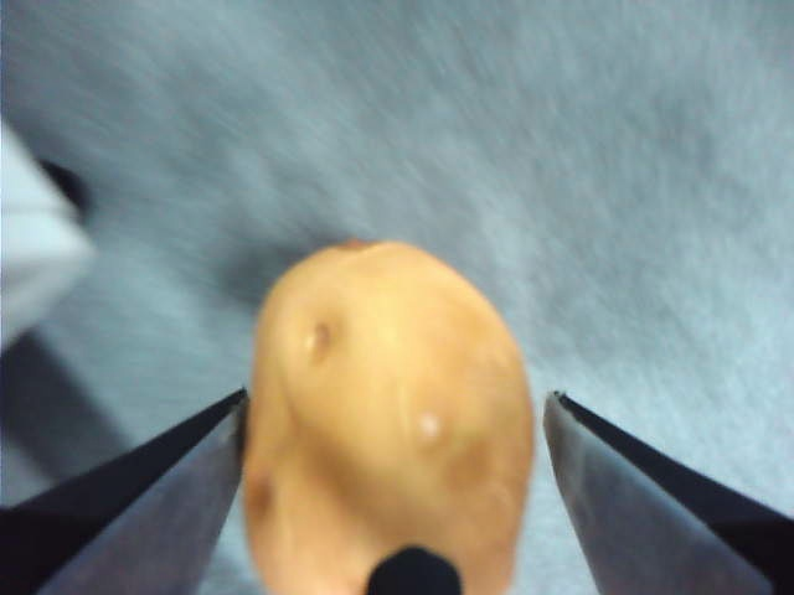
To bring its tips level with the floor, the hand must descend 2.5 cm.
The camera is 15.1 cm above the floor.
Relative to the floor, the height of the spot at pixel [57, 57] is 0.0 cm.
